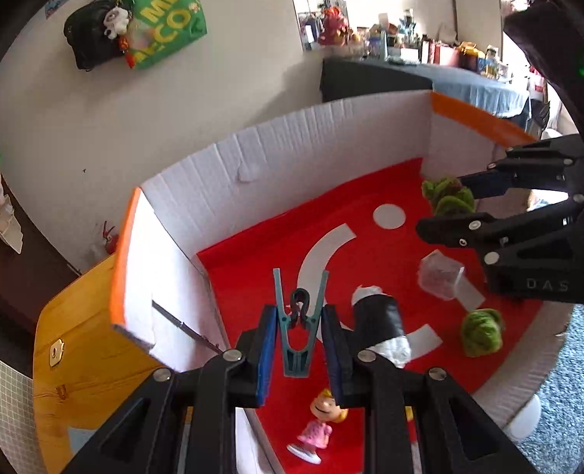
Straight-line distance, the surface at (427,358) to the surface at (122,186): 1275mm.
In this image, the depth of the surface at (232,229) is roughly 197mm.
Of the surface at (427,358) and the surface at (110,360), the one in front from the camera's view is the surface at (427,358).
